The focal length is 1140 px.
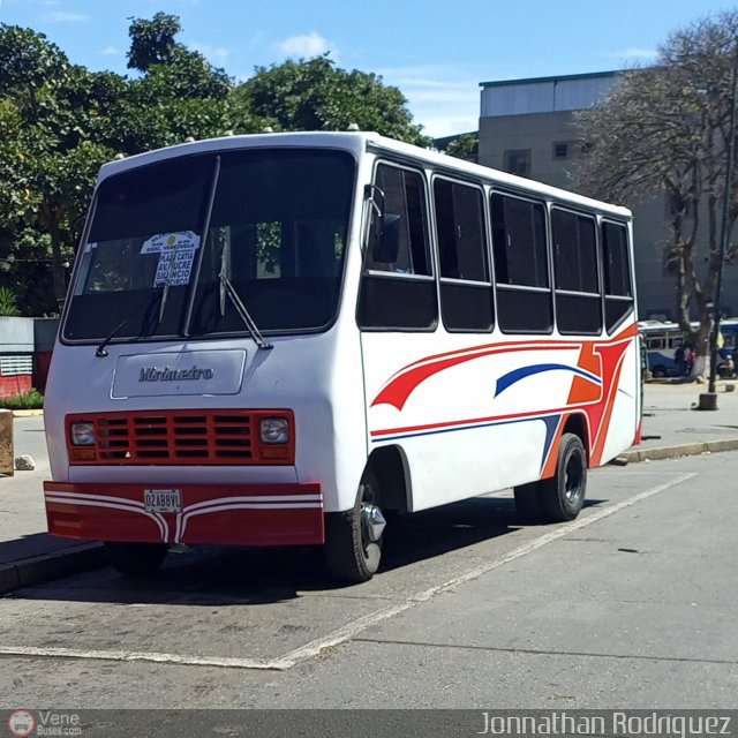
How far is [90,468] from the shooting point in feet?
27.1

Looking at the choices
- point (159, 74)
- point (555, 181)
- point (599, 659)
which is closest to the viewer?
point (599, 659)

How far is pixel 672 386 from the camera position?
144ft

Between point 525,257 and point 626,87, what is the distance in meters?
34.2

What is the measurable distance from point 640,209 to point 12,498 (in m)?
51.5

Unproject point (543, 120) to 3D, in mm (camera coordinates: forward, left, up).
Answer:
(61219, -9389, 13355)

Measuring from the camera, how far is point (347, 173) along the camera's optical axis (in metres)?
8.10

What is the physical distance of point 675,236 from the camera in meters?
45.9

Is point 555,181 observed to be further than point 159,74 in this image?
Yes

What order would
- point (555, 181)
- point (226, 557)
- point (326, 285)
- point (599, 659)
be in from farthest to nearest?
1. point (555, 181)
2. point (226, 557)
3. point (326, 285)
4. point (599, 659)

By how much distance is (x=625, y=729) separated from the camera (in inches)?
201

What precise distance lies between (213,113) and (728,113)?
761 inches

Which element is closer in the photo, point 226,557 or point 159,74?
point 226,557

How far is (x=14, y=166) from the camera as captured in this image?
106ft

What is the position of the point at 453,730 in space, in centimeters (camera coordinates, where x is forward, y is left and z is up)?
(511, -38, -162)

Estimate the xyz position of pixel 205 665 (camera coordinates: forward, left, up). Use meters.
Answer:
(6.27, 0.90, -1.64)

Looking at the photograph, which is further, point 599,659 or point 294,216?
point 294,216

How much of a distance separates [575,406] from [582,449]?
55 centimetres

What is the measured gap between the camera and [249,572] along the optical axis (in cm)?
915

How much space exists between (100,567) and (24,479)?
527cm

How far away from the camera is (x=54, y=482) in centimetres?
843

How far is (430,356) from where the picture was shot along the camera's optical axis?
29.1 feet

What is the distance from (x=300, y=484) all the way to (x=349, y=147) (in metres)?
2.45
